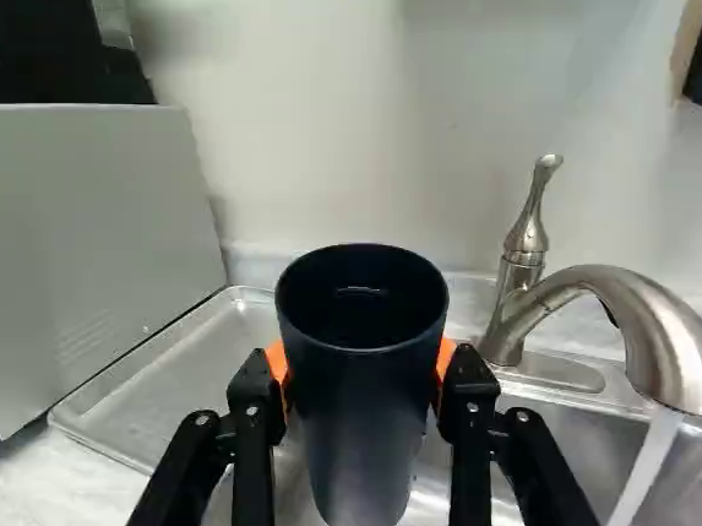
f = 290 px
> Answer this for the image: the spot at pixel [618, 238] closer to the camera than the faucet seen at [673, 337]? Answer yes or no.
no
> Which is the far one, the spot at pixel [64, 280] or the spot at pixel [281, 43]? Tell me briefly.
The more distant is the spot at pixel [281, 43].
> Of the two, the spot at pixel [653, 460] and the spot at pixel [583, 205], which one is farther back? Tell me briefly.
The spot at pixel [583, 205], by depth.
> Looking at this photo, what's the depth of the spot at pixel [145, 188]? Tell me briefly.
About 39.5 centimetres.
